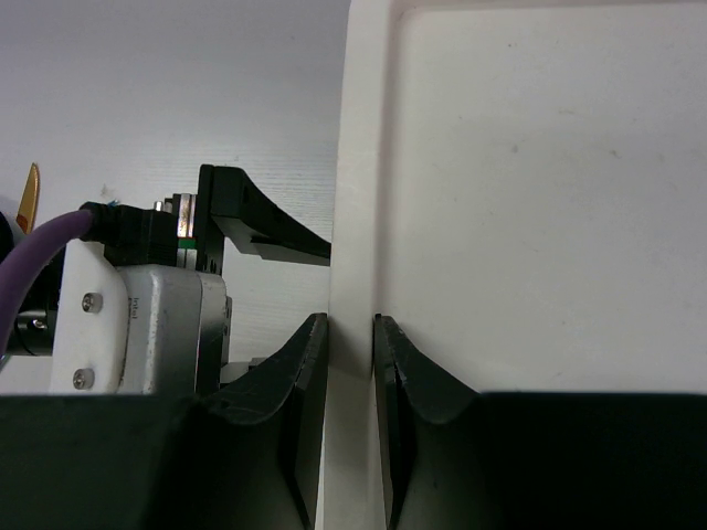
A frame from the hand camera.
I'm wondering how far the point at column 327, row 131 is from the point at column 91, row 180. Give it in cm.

24.9 cm

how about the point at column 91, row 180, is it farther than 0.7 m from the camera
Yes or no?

No

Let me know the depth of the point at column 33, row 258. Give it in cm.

10.2 cm

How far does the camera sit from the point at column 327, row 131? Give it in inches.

16.1 in

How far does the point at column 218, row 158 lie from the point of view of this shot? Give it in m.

0.423 m

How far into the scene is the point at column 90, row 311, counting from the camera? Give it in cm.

11.6 cm

